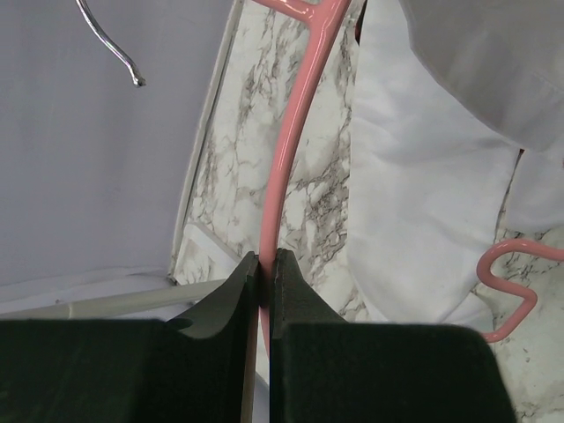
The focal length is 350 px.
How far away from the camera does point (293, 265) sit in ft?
0.405

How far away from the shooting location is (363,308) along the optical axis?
1.343 feet

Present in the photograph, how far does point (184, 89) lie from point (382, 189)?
41.3cm

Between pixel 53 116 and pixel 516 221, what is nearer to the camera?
pixel 516 221

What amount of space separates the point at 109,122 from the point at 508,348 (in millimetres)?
606

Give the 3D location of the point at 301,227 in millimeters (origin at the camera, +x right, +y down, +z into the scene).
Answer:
(23, 16, 477)

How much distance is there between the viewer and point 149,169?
2.072 feet

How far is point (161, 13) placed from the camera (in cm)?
53.3

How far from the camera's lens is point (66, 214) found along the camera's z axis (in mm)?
571

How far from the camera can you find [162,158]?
639mm

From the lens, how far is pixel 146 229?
68.3cm

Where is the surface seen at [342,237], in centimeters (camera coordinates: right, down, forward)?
(7.1, 2.7, 43.1)

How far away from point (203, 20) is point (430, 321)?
1.869 feet

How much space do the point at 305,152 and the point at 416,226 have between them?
0.608 ft

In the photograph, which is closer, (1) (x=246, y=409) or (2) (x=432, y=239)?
(1) (x=246, y=409)

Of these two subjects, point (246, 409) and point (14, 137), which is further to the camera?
point (14, 137)

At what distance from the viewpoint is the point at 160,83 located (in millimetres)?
579
